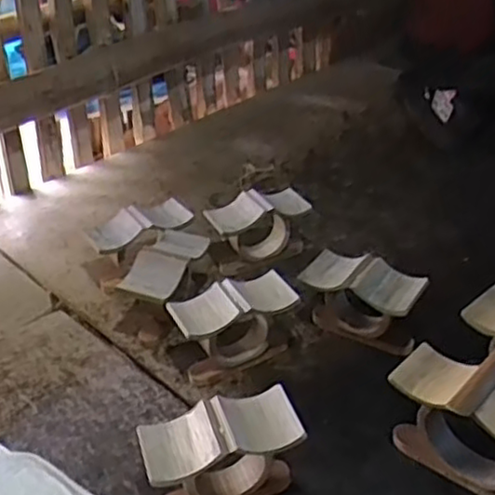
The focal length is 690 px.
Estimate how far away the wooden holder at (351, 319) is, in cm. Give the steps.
Edges: (297, 276), (407, 313)
Actual size ≈ 11.2 cm
Apparent size = sqrt((407 - 297)^2 + (313 - 276)^2) = 116 px
Depth = focal length * actual size / apparent size = 690 * 11.2 / 116 = 66.6 cm
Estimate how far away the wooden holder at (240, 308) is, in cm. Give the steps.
Edges: (187, 339), (298, 294)
Actual size ≈ 11.0 cm
Apparent size = sqrt((298 - 187)^2 + (339 - 294)^2) = 120 px
Depth = focal length * actual size / apparent size = 690 * 11.0 / 120 = 63.2 cm
